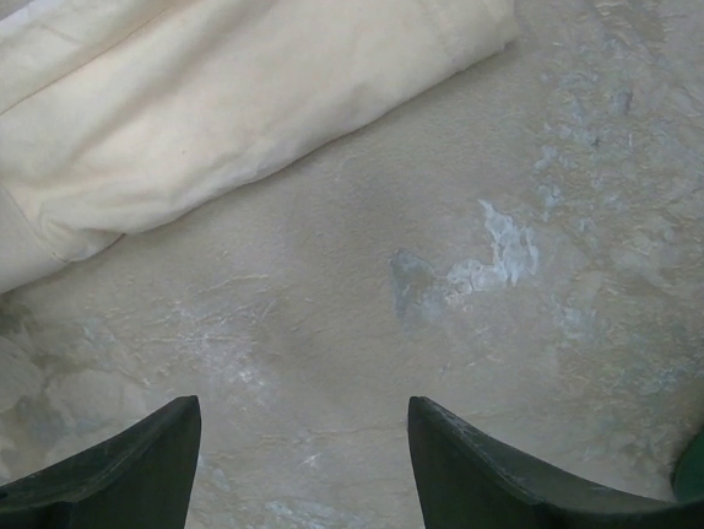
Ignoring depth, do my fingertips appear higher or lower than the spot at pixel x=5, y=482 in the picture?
higher
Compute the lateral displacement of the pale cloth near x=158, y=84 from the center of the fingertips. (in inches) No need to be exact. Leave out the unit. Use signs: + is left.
2
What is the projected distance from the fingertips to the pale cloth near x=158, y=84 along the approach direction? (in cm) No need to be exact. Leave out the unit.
10
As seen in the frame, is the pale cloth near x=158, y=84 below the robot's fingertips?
no
